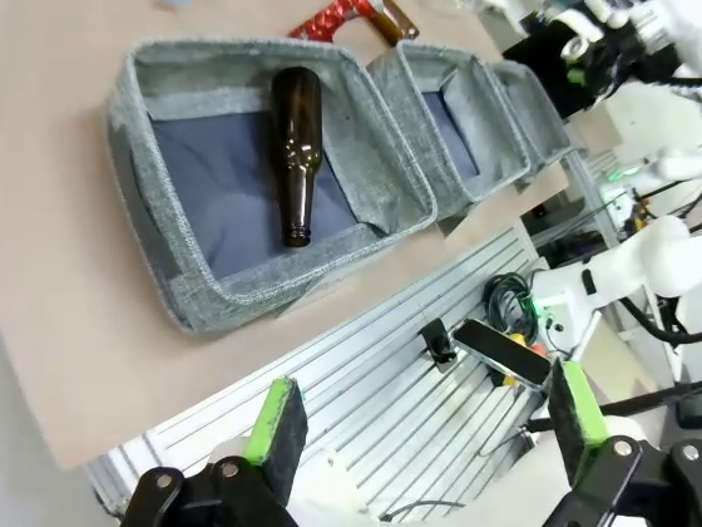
(1) Quick one: depth of point <167, 502>? Tell me briefly.
Solution: The image puts point <167, 502> at a depth of 9 cm.
(2) depth of point <419, 59>
Tell me briefly.
Solution: The distance from the camera to point <419, 59> is 60 cm.
(3) Need the closer of point <212, 432> and point <246, 368> to the camera. Tell me briefly.
Solution: Depth-wise, of point <212, 432> and point <246, 368>, the nearer is point <246, 368>.
(4) is point <352, 454> further away than 90 cm from cam
Solution: no
(5) Roughly how far is point <419, 59> from point <236, 285> in the actual scene? Answer in a sentence.
Solution: In the real scene, point <419, 59> and point <236, 285> are separated by 43 cm, point to point.
(6) depth of point <177, 434>
Answer in a sentence.
Solution: Relative to the camera, point <177, 434> sits at a depth of 42 cm.
